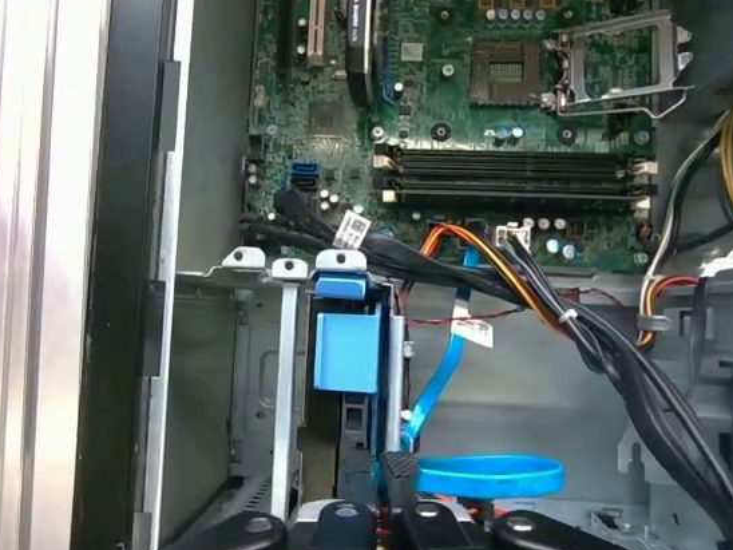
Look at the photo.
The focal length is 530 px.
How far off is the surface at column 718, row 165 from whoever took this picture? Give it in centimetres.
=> 30.0 centimetres
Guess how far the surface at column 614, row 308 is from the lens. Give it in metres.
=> 0.321 metres
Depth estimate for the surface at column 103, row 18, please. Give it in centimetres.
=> 36.5 centimetres
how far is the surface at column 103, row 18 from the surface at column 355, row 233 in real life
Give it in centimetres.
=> 26.8 centimetres
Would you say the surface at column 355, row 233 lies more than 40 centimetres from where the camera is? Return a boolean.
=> False
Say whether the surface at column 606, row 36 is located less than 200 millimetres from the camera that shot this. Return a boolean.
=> False
